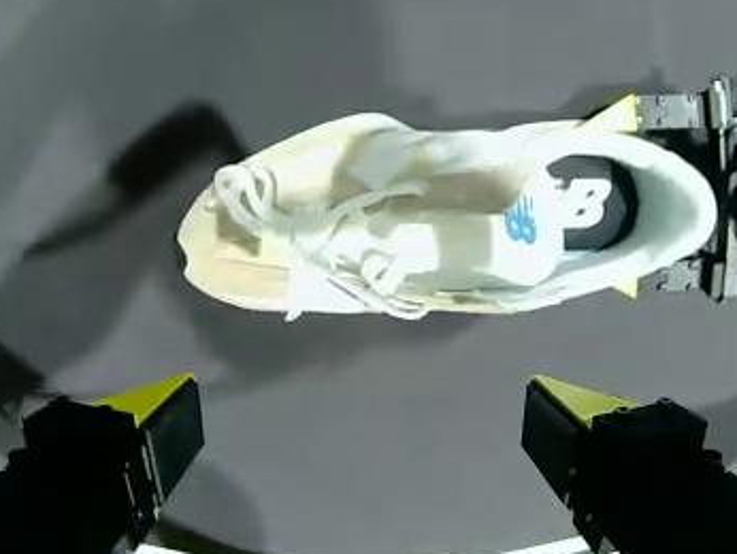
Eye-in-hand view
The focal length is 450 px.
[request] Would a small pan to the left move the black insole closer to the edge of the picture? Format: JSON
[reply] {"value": "yes"}
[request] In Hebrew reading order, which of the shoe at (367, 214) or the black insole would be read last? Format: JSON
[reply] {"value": "the shoe"}
